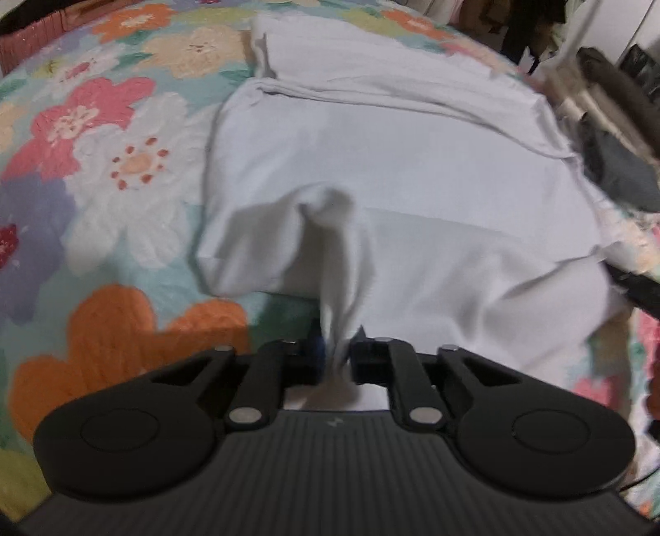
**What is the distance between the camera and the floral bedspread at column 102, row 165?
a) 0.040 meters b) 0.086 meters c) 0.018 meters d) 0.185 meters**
d)

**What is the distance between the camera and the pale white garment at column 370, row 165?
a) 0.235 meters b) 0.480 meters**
a)

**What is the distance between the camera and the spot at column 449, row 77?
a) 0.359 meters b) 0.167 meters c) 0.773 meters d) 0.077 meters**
a)

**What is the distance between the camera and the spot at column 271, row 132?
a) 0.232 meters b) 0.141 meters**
a)

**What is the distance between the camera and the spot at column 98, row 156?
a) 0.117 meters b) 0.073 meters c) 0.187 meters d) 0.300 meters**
c)

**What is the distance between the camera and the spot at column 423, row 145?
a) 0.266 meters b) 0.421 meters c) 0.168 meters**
a)

